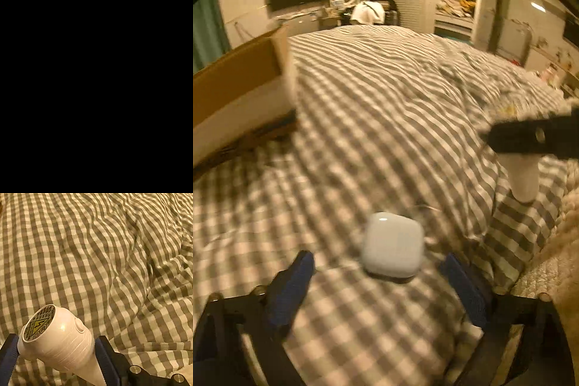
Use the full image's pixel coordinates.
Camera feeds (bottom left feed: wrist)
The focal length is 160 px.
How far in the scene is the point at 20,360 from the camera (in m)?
0.17

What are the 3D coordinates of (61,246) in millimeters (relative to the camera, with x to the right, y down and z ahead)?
(-55, -69, 245)

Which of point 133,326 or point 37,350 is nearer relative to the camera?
point 37,350

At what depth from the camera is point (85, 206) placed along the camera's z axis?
0.966ft

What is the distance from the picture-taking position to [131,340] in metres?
0.18

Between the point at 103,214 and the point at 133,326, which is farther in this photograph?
the point at 103,214

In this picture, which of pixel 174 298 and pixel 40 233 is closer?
pixel 174 298

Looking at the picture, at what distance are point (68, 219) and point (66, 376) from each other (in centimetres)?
25.6

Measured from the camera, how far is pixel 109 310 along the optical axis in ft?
0.72

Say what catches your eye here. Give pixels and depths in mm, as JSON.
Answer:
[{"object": "duvet", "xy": [96, 231], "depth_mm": 267}]

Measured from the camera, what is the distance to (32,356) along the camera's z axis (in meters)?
0.09

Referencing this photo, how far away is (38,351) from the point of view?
8.7cm

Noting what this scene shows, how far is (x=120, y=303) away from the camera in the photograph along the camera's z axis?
0.745 ft

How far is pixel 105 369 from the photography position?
0.283 ft

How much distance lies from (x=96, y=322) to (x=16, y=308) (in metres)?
0.11

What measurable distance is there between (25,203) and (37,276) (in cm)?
18.5

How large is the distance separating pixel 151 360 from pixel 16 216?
0.32 metres

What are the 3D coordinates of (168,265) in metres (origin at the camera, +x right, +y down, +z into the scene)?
(0.124, -0.041, 0.249)
